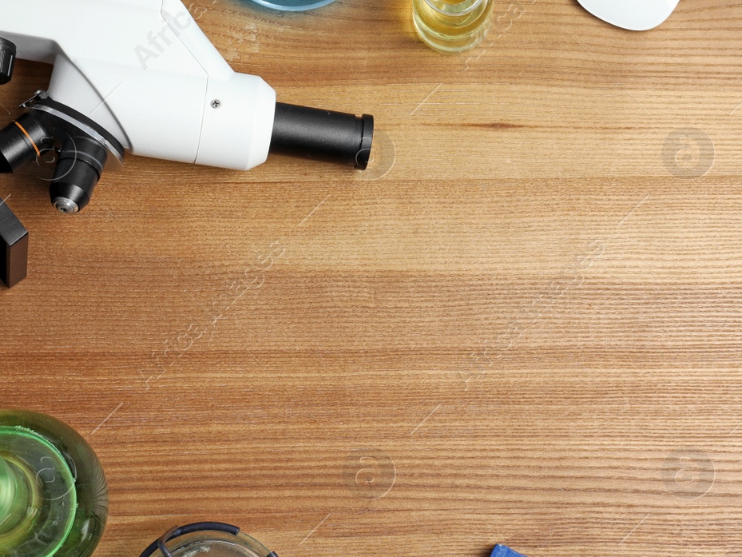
**Tell me how long the microscope eyepiece at (322, 134) is, end to end.**
47 mm or so.

**How far is the flask with green liquid at (11, 503) to the microscope eyepiece at (322, 134)?**
About 209 mm.

**What's the depth of the microscope eyepiece at (322, 134) in this frame?**
Approximately 522 mm.

**Looking at the microscope eyepiece at (322, 134), how wide is it?**
Maybe 23 mm.

**Work out how far the flask with green liquid at (11, 503) is from the camera's viewpoint.**
Somewhere near 458 mm.

